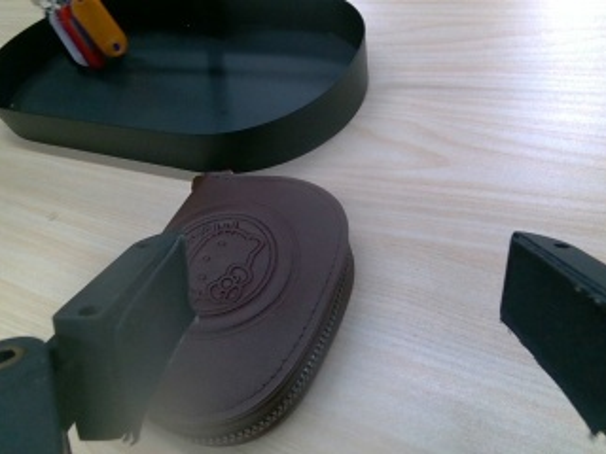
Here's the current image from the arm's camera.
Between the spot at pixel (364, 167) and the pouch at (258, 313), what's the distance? 4.2 inches.
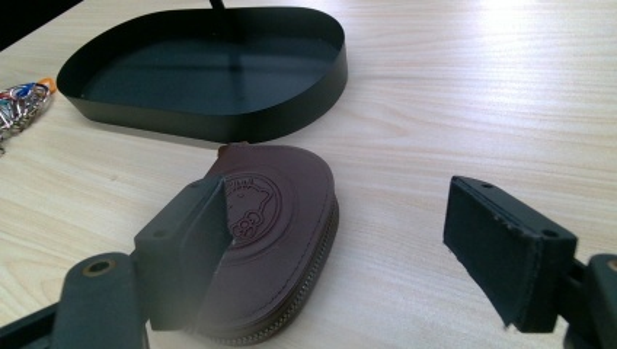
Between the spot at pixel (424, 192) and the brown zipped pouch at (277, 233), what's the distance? 3.6 inches.
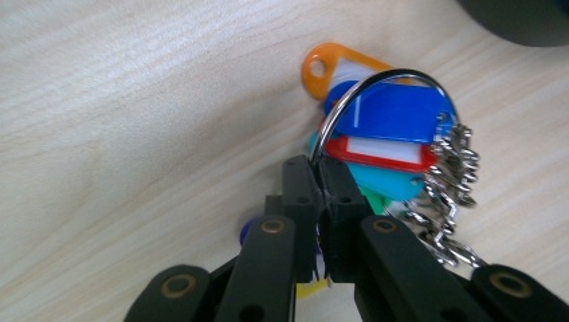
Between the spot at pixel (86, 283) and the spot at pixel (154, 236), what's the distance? 1.3 inches.
